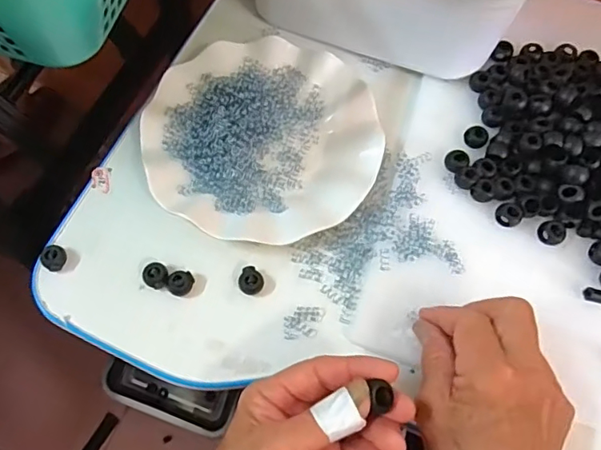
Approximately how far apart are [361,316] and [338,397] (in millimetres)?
89

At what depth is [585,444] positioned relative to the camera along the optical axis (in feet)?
1.18

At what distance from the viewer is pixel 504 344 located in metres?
0.31

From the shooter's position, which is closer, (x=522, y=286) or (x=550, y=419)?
(x=550, y=419)

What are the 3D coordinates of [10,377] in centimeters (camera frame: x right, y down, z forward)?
(-54.1, 28.4, 90.3)

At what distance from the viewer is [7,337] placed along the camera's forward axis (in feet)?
3.04

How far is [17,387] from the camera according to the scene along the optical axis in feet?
2.95

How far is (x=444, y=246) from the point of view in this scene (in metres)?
0.39

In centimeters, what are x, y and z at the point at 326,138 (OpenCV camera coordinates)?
(1.9, -7.0, 41.8)

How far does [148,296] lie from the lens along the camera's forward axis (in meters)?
0.36

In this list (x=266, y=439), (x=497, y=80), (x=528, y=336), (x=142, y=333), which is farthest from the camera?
(x=497, y=80)

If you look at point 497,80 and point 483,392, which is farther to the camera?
point 497,80

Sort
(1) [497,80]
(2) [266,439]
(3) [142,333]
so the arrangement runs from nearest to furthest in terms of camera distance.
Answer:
(2) [266,439]
(3) [142,333]
(1) [497,80]

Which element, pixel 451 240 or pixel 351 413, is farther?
pixel 451 240

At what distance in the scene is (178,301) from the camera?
360mm

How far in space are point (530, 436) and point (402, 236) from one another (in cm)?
14.9

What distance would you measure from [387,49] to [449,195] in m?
0.14

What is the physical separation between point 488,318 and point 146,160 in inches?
10.15

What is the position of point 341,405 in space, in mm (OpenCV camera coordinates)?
(20, 97, 284)

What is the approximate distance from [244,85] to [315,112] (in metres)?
0.06

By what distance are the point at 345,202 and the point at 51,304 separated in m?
0.23

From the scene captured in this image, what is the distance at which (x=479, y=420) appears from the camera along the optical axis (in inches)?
11.15

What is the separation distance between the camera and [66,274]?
1.174ft
